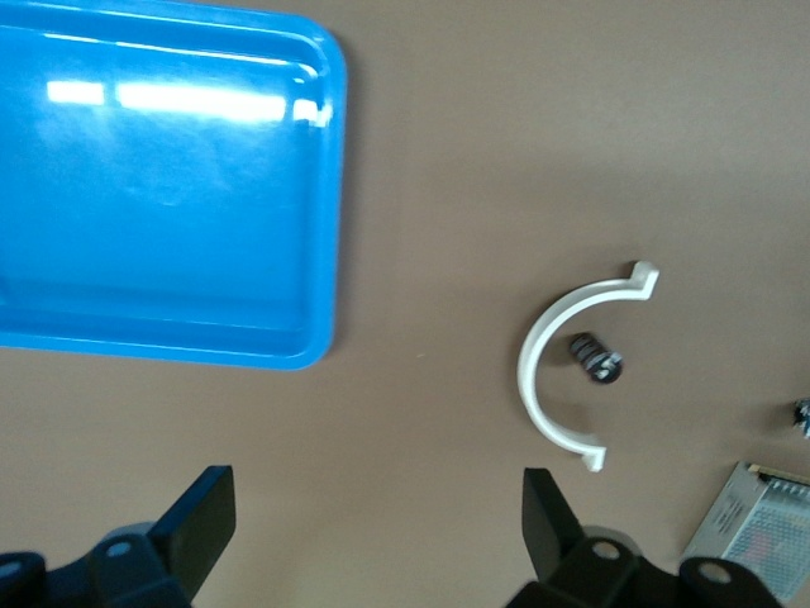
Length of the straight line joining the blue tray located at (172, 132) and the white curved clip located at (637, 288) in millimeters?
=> ~389 mm
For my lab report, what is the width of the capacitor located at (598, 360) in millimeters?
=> It's about 25 mm across.
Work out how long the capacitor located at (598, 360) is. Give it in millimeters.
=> close to 49 mm
